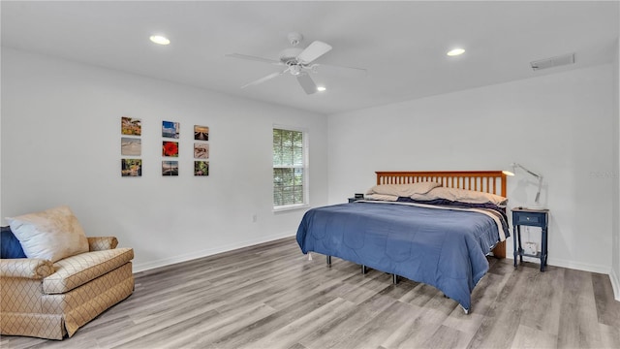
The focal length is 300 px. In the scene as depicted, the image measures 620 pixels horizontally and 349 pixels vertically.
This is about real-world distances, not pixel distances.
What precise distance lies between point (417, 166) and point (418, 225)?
7.79ft

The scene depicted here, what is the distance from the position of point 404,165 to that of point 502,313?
2963 mm

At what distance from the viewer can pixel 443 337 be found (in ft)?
6.95

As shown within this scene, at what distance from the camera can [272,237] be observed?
517cm

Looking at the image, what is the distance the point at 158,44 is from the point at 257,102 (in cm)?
222

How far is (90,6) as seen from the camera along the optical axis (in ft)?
6.95

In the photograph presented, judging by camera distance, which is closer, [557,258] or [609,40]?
[609,40]

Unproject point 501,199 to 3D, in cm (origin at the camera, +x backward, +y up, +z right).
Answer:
(-381, -32, 245)

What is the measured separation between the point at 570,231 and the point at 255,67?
420 cm

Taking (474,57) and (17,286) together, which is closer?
(17,286)

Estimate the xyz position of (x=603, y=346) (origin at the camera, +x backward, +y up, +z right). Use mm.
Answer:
(-1986, -1149, 1958)

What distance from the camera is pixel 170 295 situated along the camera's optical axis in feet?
9.49

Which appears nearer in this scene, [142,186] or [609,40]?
[609,40]

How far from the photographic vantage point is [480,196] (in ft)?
12.5

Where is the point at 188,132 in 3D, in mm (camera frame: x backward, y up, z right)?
(-4105, 582, -1679)

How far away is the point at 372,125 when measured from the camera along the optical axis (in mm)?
5547

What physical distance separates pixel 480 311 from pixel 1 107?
4.69 meters

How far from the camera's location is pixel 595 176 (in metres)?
3.43

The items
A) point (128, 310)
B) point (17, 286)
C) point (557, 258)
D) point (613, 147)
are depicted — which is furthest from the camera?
point (557, 258)

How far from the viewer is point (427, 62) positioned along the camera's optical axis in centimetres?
324

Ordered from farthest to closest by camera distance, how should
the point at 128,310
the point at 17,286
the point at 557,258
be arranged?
the point at 557,258 > the point at 128,310 > the point at 17,286

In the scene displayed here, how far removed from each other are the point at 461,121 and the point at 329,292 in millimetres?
3220

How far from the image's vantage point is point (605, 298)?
2.70m
